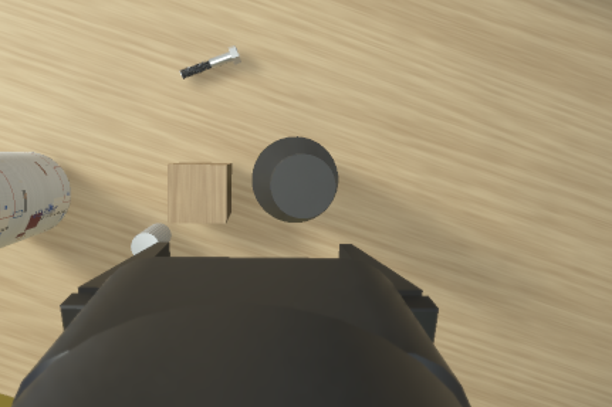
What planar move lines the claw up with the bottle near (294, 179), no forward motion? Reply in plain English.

About 1.8 centimeters right and 2.2 centimeters up.

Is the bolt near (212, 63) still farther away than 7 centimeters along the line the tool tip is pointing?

yes

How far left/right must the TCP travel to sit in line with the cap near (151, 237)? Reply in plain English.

Probably 7.7 centimeters left.

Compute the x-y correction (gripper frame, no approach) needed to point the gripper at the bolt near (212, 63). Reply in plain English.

It needs 3.6 centimeters left and 8.4 centimeters up.

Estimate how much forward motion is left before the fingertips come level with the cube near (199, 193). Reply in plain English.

Estimated 9.1 centimeters.

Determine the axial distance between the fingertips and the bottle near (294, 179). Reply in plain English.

Something like 2.5 centimeters.

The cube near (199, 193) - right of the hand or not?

no

